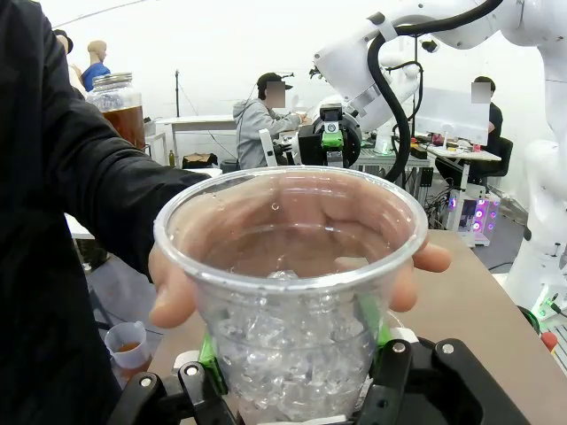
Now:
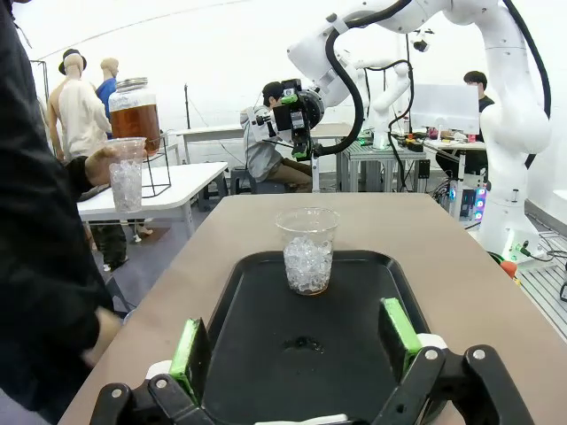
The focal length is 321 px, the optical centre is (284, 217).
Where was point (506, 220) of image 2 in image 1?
[542, 274]
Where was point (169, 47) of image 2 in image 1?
[162, 30]
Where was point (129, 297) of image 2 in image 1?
[109, 304]
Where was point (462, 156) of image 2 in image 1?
[467, 165]
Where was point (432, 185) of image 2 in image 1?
[432, 193]
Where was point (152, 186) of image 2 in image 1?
hidden
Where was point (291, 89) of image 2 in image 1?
[335, 123]
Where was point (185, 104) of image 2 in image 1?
[175, 90]
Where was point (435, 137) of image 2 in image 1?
[439, 144]
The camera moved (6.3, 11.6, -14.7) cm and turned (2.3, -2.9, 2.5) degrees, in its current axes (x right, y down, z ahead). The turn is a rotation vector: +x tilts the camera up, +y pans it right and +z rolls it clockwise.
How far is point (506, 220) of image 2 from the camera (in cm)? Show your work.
Same point in image 1: (542, 274)
Lens distortion: too large to triangulate
Depth by eye ≈ 65.5 cm
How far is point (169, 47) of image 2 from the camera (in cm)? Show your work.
Same point in image 1: (162, 30)
Lens distortion: too large to triangulate
Depth by eye ≈ 366.7 cm
